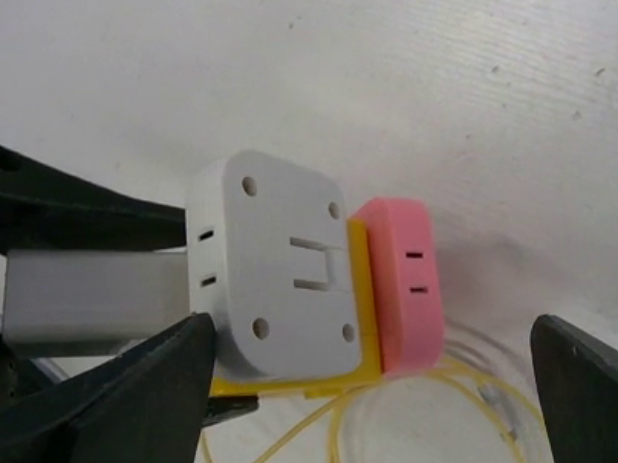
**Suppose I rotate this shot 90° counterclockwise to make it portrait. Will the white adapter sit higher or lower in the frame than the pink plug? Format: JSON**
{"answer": "lower"}

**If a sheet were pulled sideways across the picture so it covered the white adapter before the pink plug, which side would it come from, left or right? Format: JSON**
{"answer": "left"}

